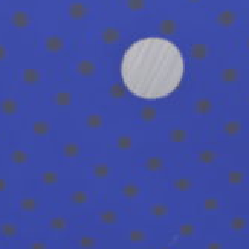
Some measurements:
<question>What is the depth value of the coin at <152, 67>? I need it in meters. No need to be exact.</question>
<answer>0.16 m</answer>
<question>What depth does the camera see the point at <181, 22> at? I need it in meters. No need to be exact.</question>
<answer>0.16 m</answer>
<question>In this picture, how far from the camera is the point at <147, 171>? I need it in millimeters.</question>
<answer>179 mm</answer>
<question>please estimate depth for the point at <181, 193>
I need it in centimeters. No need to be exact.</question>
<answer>18 cm</answer>
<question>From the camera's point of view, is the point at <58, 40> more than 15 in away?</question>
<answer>No</answer>
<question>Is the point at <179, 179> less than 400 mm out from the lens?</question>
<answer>Yes</answer>
